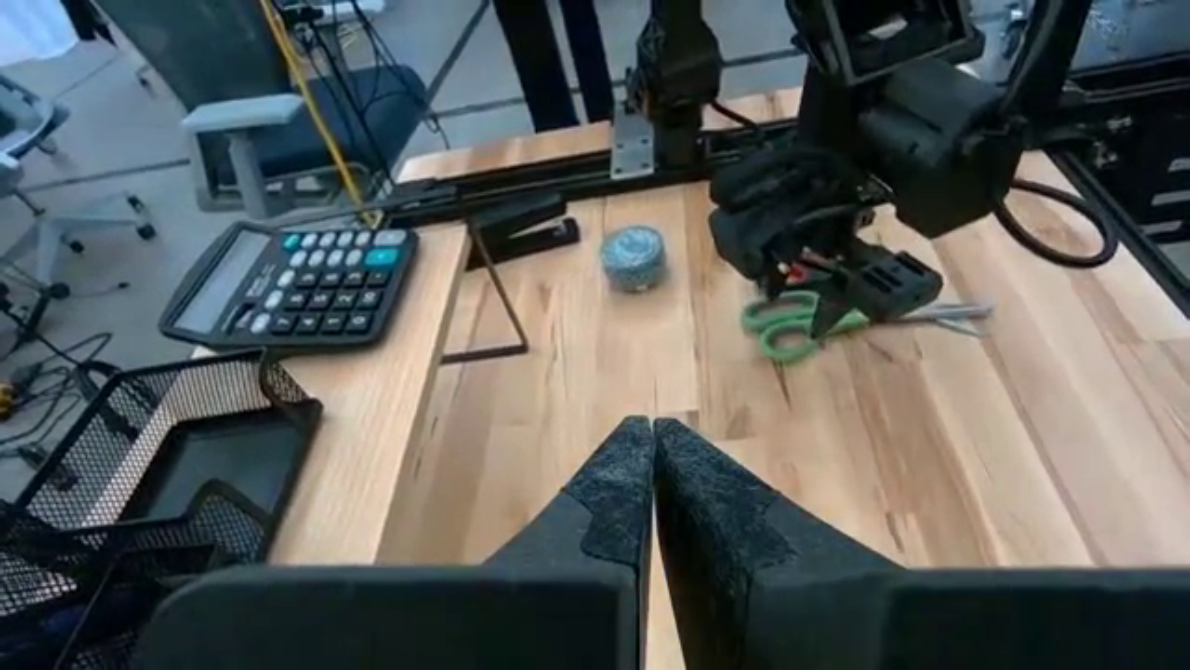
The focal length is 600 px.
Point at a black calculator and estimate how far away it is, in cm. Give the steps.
Pixel: (283, 289)
Edges: (183, 283), (400, 293)
Apparent size = sqrt((400 - 183)**2 + (293 - 283)**2) = 217 px
Actual size ~ 15.1 cm
Distance from the camera = focal length * actual size / apparent size = 600 * 15.1 / 217 = 41.8 cm
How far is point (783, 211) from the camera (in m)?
0.391
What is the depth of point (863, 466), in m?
0.423
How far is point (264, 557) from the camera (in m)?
0.300
